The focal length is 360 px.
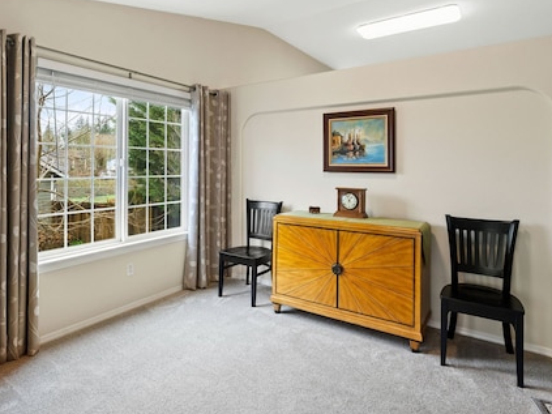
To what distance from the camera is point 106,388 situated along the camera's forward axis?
2.20m

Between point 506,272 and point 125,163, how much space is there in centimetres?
314

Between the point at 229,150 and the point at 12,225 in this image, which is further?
the point at 229,150

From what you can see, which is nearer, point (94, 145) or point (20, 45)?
point (20, 45)

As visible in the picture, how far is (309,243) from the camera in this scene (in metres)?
3.08

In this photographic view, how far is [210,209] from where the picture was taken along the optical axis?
13.0ft

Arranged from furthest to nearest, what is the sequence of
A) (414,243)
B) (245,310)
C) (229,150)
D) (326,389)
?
(229,150) → (245,310) → (414,243) → (326,389)

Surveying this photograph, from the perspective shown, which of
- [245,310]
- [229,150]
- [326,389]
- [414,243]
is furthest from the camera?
[229,150]

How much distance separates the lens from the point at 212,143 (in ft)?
12.9

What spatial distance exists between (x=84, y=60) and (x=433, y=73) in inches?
110

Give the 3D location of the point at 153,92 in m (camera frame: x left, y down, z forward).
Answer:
(1.17, -1.10, 3.37)

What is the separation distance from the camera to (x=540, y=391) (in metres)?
2.24

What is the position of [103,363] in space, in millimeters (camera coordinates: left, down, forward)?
(1134, 1017, 2455)

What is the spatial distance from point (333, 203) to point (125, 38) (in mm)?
2402

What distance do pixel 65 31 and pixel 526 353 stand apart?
4.14 metres

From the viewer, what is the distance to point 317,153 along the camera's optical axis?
3511 mm

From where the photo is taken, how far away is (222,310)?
334 cm

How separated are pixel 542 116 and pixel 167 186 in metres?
3.27

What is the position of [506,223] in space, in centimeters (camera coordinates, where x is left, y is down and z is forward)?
(-160, 11, 258)

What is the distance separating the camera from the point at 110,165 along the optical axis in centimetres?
320

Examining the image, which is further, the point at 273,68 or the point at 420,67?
the point at 273,68

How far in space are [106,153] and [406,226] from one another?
258 cm

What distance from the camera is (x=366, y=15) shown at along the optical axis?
3685 mm
